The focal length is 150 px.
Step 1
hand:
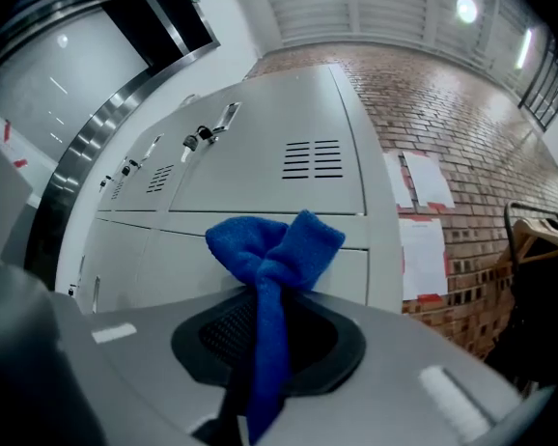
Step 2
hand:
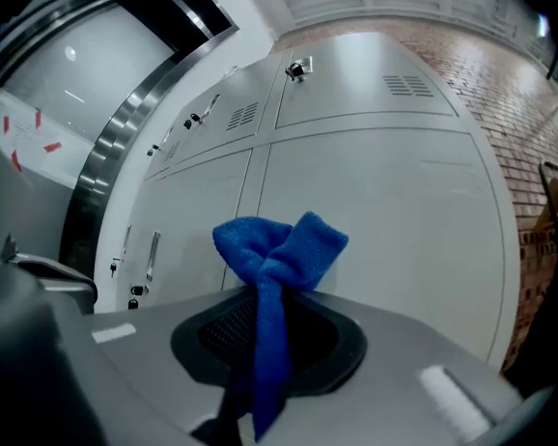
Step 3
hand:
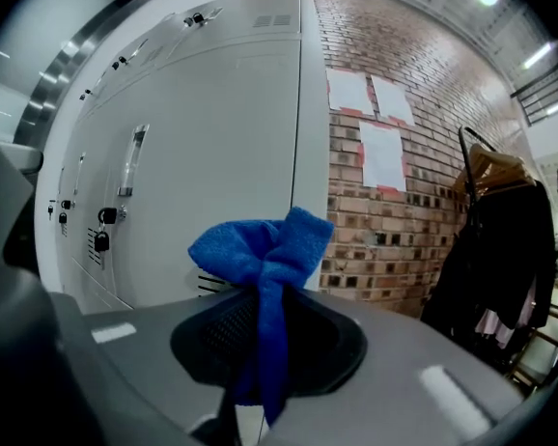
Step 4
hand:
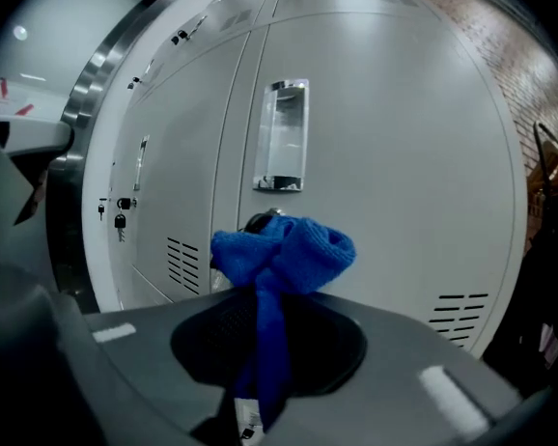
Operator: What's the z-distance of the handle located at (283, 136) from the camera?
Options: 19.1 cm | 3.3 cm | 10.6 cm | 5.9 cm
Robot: 10.6 cm
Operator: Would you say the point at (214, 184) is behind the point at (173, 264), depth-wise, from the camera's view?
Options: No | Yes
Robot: No
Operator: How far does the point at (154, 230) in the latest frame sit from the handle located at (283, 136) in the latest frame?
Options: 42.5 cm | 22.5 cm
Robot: 22.5 cm
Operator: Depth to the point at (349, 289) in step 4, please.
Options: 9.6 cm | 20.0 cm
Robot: 9.6 cm
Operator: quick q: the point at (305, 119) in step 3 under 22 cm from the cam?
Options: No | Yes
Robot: Yes
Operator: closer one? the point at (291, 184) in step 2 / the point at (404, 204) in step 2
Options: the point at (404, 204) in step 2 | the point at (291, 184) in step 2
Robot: the point at (404, 204) in step 2
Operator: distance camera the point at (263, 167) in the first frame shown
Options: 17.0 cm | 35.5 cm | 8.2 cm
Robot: 17.0 cm
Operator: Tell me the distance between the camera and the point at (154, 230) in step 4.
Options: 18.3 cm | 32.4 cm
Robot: 18.3 cm
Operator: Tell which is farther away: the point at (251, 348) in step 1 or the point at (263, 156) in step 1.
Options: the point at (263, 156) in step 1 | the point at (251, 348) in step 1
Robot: the point at (263, 156) in step 1
